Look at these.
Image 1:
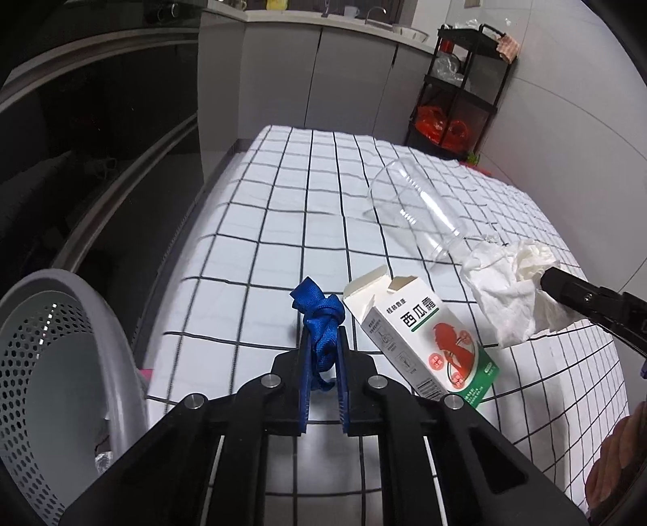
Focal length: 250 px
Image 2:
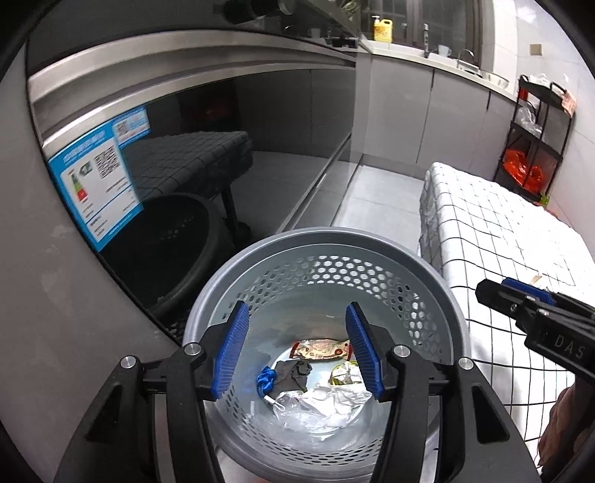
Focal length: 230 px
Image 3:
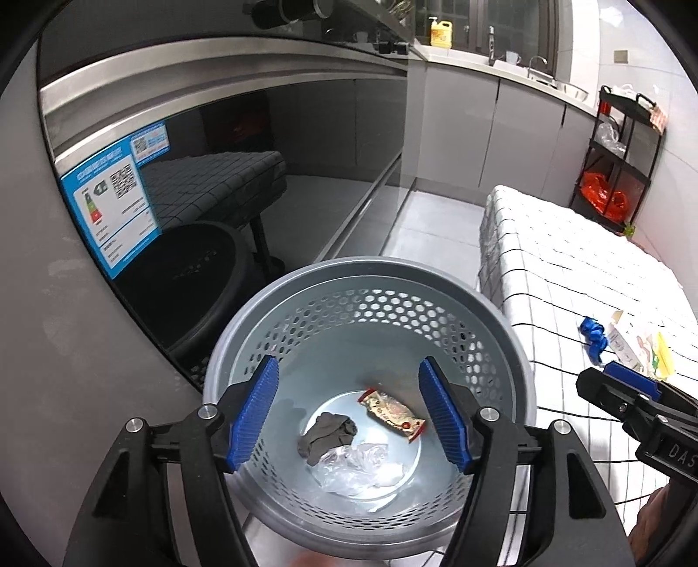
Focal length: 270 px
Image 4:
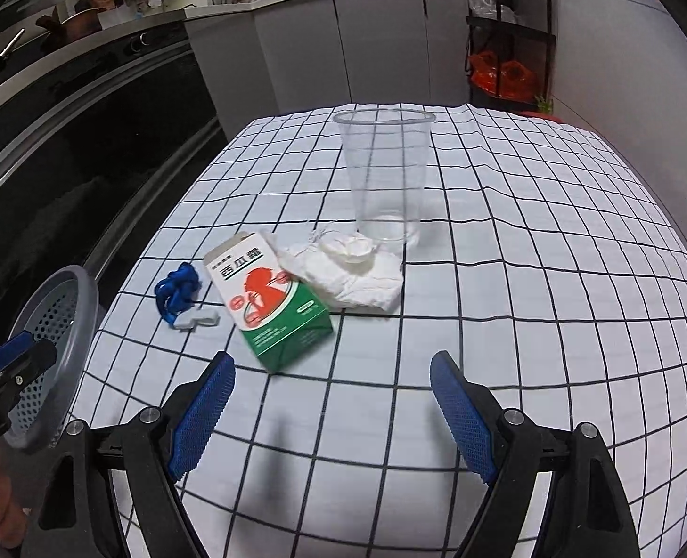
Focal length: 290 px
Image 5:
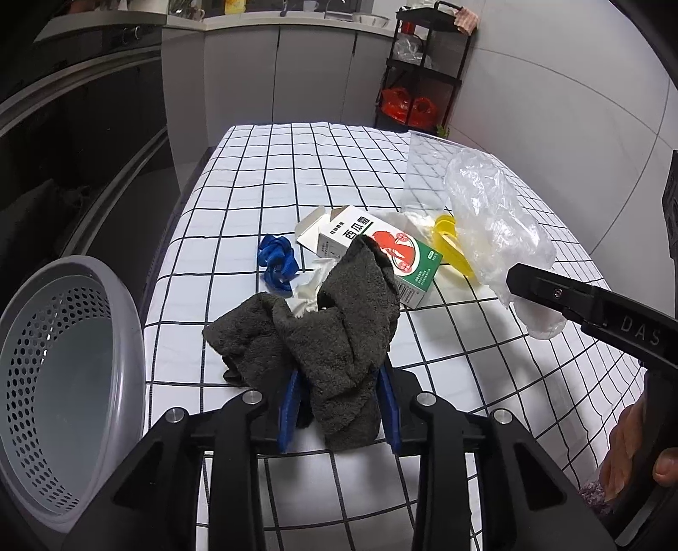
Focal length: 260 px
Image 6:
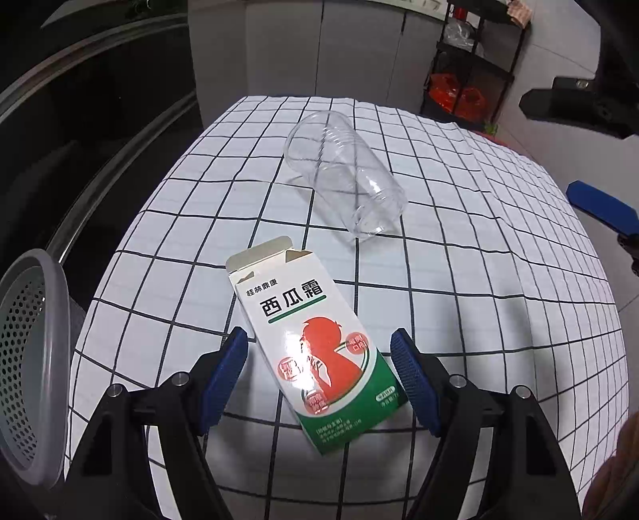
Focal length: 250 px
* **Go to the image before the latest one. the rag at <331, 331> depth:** 4.0 in
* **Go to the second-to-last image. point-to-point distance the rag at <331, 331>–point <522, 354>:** 7.8 in
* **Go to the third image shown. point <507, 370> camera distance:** 7.9 in
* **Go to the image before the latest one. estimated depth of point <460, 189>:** 5.1 in
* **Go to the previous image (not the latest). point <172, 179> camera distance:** 28.7 in
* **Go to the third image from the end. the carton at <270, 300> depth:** 6.9 in
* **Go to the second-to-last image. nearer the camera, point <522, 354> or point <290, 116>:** point <522, 354>
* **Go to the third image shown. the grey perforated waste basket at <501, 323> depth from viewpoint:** 8.4 in
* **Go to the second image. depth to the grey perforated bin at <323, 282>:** 12.2 in
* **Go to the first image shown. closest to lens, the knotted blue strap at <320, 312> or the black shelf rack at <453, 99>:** the knotted blue strap
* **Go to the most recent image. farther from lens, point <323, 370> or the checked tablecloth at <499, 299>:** the checked tablecloth at <499, 299>
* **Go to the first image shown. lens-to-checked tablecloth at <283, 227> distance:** 8.9 in
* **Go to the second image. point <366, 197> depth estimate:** 44.0 in
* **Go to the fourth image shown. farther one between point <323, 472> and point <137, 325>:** point <137, 325>
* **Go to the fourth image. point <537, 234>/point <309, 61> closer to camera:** point <537, 234>
